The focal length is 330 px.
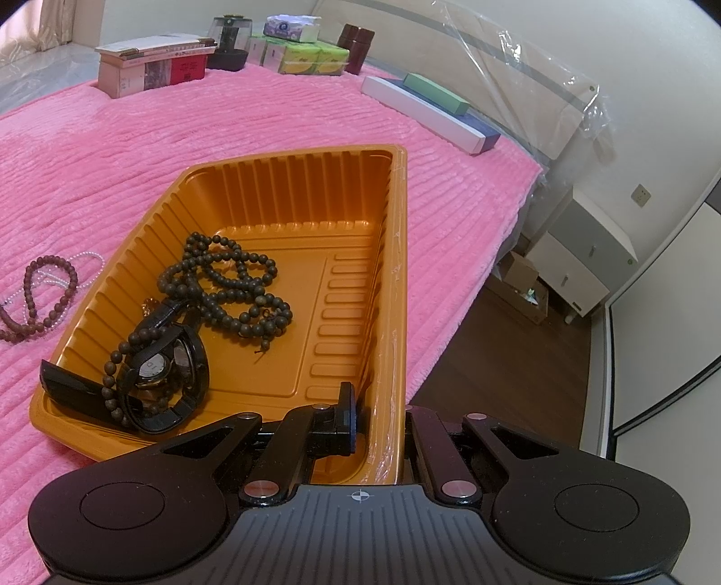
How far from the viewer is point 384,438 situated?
93mm

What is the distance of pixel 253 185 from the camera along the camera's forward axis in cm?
26.7

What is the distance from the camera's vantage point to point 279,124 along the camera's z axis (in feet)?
1.565

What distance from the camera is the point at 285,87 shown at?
2.026 feet

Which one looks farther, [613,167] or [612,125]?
[613,167]

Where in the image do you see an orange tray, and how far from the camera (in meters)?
[396,270], 0.141 meters

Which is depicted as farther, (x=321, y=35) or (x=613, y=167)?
(x=321, y=35)

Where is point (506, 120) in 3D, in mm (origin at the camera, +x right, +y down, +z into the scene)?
(659, -859, 1228)

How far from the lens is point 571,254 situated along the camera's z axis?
3.876 ft

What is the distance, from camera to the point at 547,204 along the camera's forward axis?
136.5 cm

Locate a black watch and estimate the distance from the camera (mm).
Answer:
(166, 365), 179 mm

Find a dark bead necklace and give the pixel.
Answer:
[225, 283]

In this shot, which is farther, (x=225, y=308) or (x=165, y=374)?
(x=225, y=308)

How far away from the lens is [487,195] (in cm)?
55.3

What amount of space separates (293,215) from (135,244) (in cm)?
13.6

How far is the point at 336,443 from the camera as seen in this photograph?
88 mm

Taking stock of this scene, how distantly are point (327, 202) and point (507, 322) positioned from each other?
3.641 feet

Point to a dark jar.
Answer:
(230, 42)

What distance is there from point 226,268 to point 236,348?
0.077m

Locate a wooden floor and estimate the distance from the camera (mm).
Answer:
(518,359), 1103 mm

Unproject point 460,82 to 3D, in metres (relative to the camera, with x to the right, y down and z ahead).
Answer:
(0.467, -1.056, 1.233)

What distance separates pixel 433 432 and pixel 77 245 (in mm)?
323
